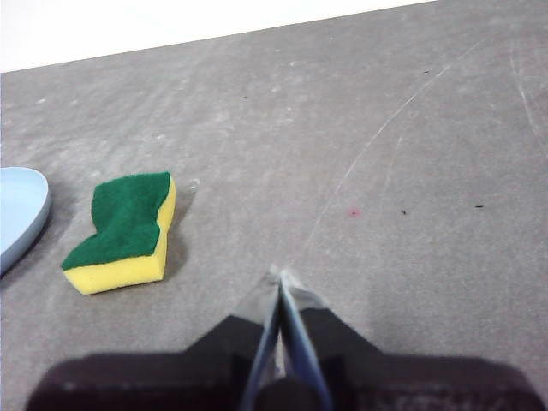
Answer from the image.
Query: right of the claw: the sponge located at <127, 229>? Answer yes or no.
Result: No.
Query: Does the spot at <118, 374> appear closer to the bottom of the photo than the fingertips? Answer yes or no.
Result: Yes.
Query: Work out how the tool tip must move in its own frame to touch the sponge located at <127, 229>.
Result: Left by 11.3 cm, then down by 4.8 cm, then forward by 15.3 cm.
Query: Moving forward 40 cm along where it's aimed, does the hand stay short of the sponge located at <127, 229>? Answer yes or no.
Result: No.
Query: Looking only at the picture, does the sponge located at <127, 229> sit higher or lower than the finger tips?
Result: Higher.
